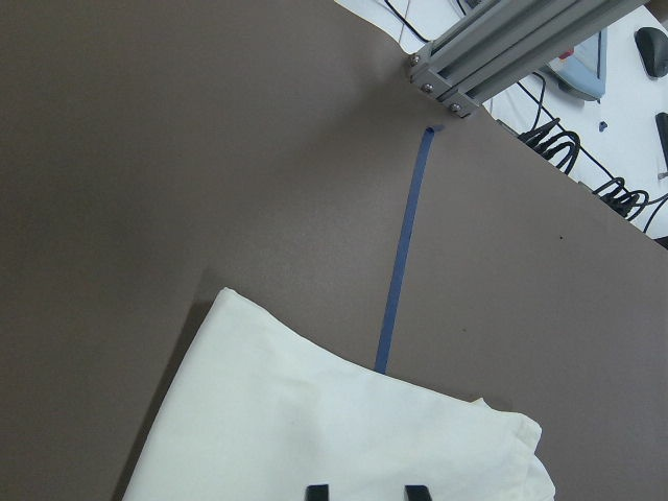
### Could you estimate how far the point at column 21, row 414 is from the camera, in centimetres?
22.3

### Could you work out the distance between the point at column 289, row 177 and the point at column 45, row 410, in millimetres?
194

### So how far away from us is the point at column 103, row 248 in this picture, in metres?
0.258

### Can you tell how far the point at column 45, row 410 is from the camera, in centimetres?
22.8

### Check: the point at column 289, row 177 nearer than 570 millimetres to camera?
Yep.

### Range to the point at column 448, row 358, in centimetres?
37.0

